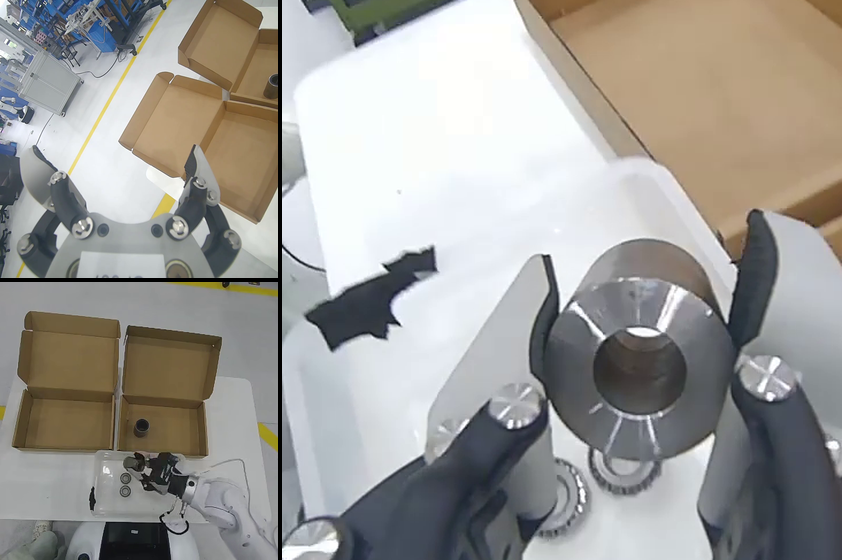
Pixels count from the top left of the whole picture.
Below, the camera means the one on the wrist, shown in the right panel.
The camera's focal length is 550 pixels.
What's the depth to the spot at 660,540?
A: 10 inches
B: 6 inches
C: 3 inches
A: 10 inches
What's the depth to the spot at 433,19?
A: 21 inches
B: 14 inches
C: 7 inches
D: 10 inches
A: 21 inches
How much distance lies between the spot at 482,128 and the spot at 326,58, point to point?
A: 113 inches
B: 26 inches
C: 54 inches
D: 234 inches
C: 54 inches
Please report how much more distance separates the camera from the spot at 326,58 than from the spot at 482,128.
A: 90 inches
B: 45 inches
B: 45 inches
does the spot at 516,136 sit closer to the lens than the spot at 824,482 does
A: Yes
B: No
B: No
